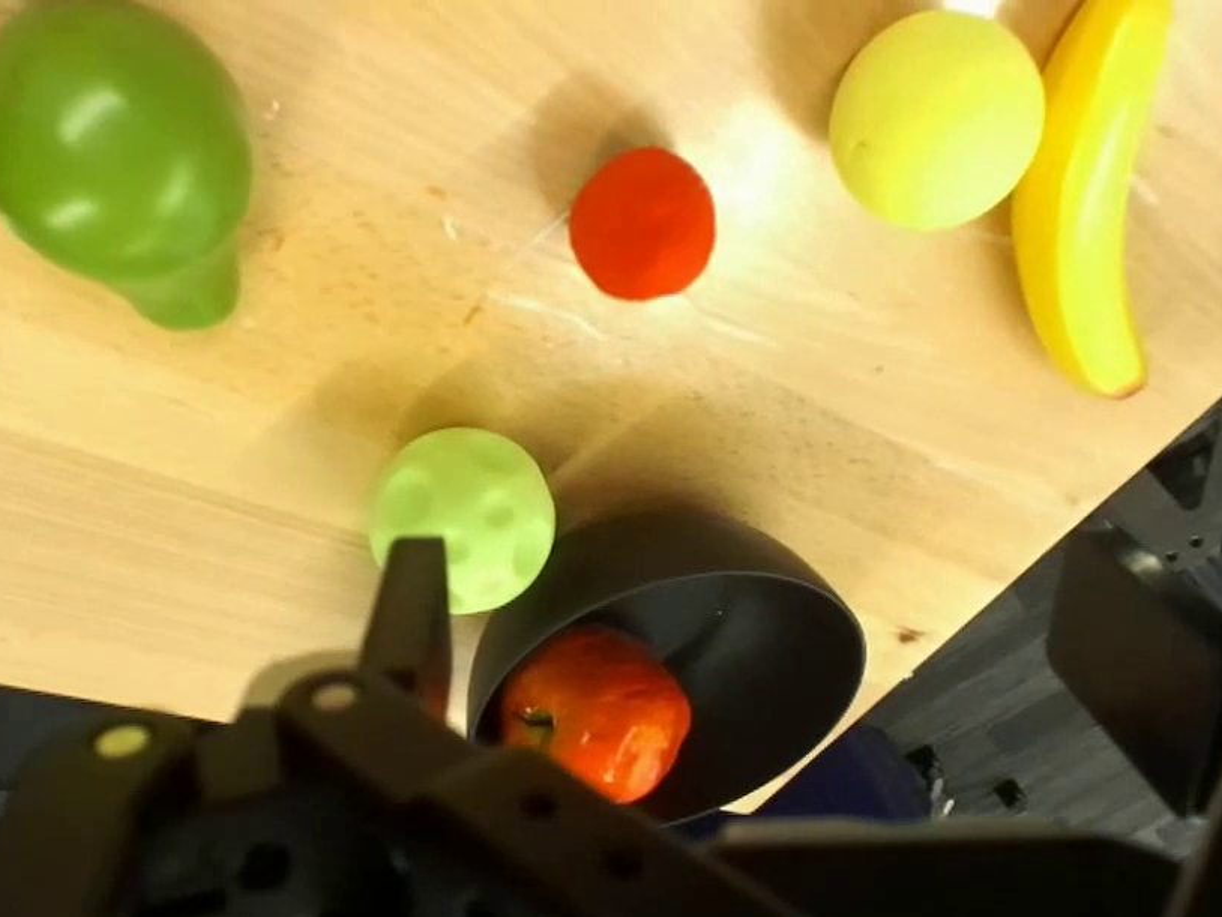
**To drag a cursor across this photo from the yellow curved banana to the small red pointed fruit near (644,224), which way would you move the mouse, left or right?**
Left.

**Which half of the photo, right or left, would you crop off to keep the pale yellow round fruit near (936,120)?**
Left.

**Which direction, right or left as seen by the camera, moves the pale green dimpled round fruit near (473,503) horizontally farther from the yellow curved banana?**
Left.

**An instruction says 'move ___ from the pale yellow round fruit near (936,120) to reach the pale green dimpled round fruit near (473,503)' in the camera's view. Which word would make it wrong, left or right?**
Right.

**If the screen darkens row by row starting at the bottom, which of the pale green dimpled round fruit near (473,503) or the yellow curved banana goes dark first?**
The pale green dimpled round fruit.

